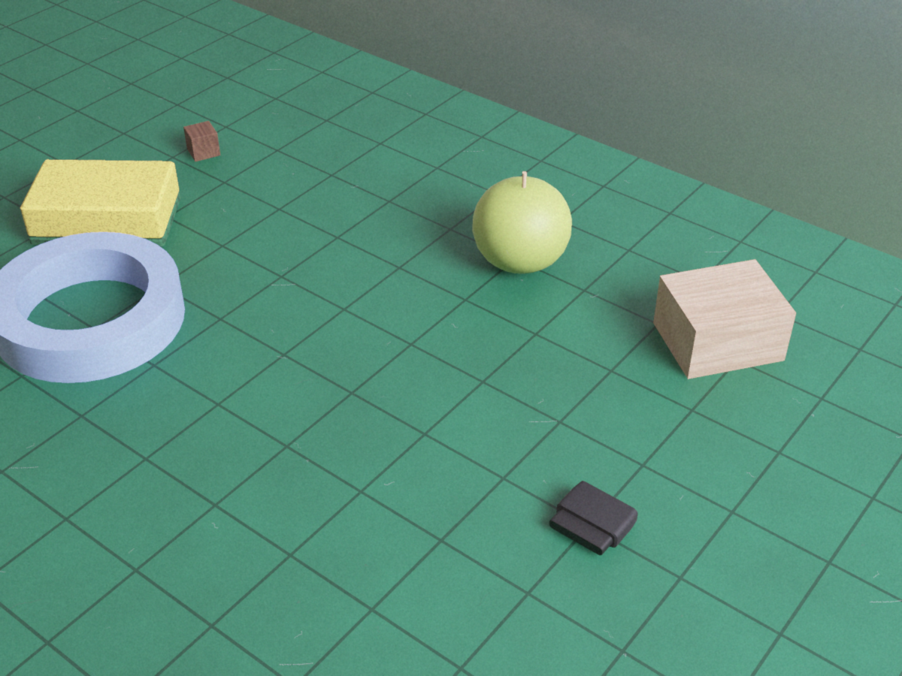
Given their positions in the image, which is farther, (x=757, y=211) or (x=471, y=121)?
(x=471, y=121)

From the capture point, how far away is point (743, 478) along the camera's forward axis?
0.625 meters

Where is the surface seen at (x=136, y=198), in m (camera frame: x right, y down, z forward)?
(-0.198, -0.088, 0.763)

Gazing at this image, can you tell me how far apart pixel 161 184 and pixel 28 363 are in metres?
0.159

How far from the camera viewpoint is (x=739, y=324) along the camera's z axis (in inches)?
26.14

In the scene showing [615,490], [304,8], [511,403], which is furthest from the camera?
[304,8]

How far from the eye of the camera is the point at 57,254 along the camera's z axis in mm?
729

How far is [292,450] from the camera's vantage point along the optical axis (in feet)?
2.098

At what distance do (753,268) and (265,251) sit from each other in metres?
0.302

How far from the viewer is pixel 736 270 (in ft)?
2.294

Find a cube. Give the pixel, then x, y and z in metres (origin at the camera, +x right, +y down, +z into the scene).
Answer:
[201, 140], at (-0.174, -0.137, 0.843)

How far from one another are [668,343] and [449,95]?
317 millimetres

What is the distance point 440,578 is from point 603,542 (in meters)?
0.080

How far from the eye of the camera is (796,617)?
0.559 metres

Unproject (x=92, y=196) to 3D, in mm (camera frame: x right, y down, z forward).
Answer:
(-226, -90, 765)

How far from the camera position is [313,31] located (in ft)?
4.116

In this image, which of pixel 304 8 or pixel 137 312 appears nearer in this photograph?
pixel 137 312

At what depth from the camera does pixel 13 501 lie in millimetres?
612
